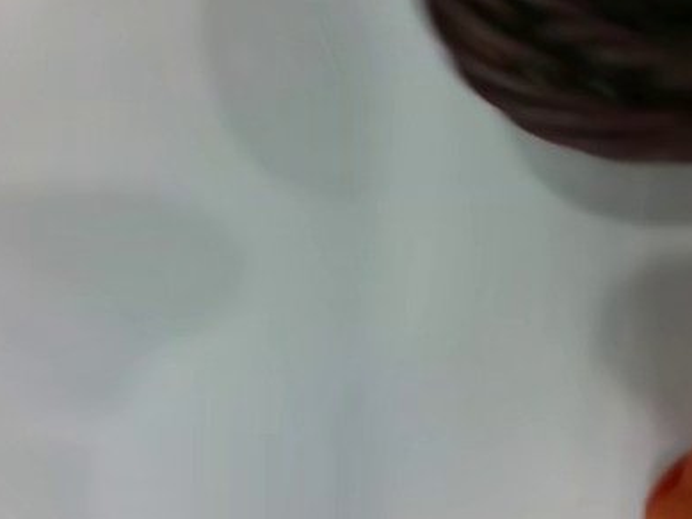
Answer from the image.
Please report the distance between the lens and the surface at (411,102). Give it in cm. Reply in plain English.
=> The surface at (411,102) sits 24 cm from the camera.
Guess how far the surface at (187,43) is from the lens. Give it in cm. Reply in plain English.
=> The surface at (187,43) appears at a camera distance of 24 cm.
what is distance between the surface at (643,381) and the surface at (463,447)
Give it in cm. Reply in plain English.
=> The vector from the surface at (643,381) to the surface at (463,447) has a length of 4 cm.
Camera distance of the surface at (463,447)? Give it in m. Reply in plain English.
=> The surface at (463,447) has a depth from the camera of 0.25 m.
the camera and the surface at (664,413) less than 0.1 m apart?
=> no
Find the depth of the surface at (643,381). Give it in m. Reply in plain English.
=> From the lens, the surface at (643,381) is about 0.24 m away.
